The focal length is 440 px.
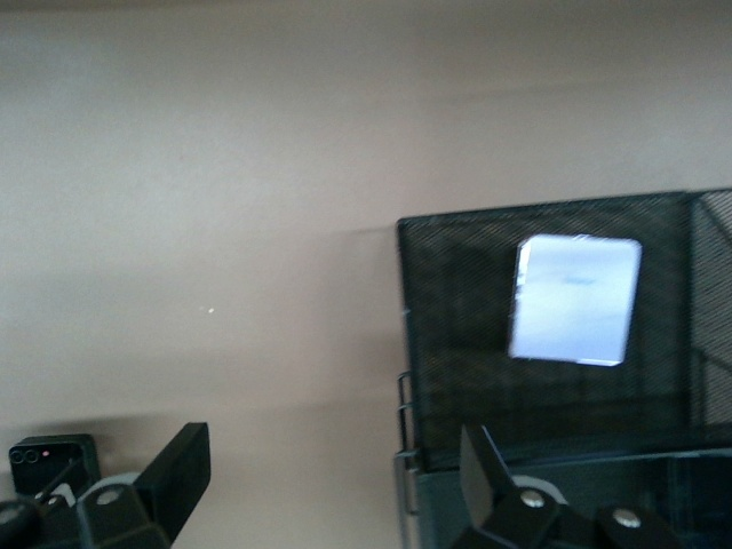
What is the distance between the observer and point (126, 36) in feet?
1.18

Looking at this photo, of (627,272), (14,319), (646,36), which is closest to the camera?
(627,272)

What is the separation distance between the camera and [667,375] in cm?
37.8

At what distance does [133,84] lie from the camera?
0.36 metres

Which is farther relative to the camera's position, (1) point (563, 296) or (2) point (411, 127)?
(2) point (411, 127)

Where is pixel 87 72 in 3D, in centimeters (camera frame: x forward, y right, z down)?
(36.5, -23.4, -17.0)

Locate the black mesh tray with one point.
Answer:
[459, 344]

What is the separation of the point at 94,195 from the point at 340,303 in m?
0.23

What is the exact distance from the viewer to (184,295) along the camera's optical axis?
15.29 inches

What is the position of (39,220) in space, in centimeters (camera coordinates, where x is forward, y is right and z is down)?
(38.4, -28.9, -4.9)

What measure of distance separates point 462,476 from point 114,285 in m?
0.36

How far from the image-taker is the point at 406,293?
37.3cm

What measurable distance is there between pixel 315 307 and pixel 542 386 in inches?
8.25

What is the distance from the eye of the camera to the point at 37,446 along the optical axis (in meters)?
0.40

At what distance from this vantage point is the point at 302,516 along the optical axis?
413mm

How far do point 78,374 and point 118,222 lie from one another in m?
0.15

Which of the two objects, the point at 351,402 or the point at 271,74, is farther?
the point at 351,402

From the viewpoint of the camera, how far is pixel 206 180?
14.71 inches

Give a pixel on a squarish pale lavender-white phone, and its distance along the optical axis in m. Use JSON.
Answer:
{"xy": [573, 300], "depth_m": 0.295}
